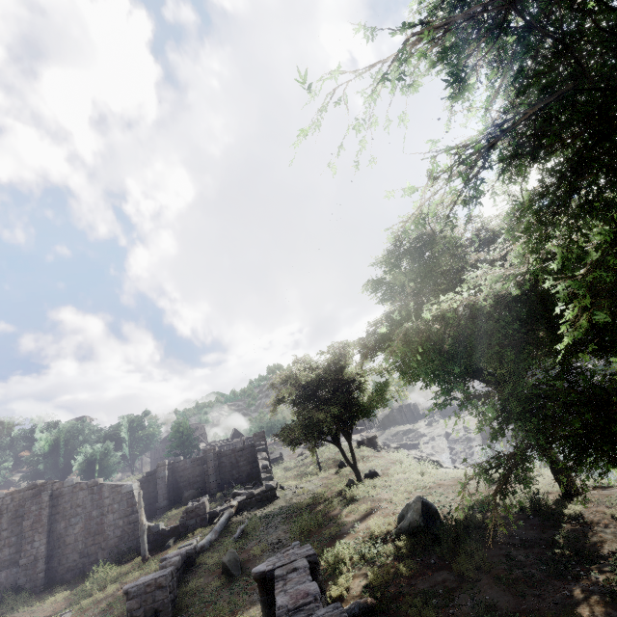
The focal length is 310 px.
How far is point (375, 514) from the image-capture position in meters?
14.0

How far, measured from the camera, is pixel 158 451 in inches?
3041

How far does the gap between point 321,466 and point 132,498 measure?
15669mm

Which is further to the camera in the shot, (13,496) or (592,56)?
(13,496)

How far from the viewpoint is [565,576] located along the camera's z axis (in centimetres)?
711

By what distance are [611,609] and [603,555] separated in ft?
8.36

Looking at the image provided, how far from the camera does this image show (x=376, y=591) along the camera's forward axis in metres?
8.80

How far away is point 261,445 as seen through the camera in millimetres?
28516

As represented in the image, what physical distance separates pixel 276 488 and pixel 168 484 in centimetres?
1256

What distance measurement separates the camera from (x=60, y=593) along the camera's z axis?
16531 millimetres

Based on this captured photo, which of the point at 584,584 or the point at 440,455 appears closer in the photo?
the point at 584,584

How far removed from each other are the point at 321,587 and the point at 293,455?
146 ft

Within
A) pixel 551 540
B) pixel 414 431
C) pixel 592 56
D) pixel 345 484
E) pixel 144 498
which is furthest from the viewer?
pixel 414 431

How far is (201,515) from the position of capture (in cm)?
2038

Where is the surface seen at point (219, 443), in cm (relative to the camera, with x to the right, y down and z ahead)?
(-2042, 3101, 7062)

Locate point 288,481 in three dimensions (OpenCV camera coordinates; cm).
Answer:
(-186, 1631, 2908)

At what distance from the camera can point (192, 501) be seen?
21.5m

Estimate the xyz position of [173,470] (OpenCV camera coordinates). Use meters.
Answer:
(-13.03, 15.62, 29.67)

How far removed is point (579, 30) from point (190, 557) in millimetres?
20593

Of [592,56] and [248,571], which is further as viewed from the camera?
[248,571]

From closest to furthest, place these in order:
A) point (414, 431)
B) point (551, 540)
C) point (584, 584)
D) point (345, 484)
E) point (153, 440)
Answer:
1. point (584, 584)
2. point (551, 540)
3. point (345, 484)
4. point (153, 440)
5. point (414, 431)

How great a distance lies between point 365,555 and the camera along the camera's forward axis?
10781mm

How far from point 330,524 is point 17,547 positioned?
19.7 meters
